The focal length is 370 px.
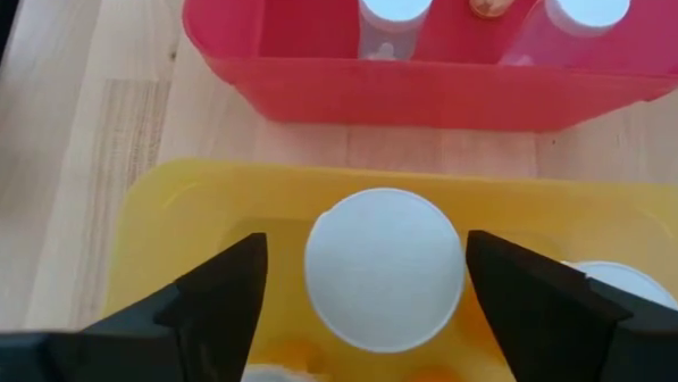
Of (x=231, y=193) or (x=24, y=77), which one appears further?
(x=24, y=77)

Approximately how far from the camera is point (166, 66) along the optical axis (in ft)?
0.630

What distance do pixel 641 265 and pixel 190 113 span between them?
0.207 meters

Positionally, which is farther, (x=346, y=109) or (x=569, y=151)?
(x=569, y=151)

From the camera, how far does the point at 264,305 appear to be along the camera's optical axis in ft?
0.538

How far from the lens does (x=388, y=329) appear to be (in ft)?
0.324

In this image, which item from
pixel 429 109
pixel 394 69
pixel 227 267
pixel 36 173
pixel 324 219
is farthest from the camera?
pixel 36 173

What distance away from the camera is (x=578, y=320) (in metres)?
0.065

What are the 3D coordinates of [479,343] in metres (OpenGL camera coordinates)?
(0.062, -0.067, -0.161)

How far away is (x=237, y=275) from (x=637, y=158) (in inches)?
8.14

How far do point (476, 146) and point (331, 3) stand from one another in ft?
0.361

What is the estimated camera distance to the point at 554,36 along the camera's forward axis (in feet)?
0.452

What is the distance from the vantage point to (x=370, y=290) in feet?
0.330

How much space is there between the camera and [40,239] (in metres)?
0.171

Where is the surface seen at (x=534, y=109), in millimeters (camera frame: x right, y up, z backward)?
(80, 33, -150)

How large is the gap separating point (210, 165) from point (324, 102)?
0.191 feet

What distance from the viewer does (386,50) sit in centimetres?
14.5
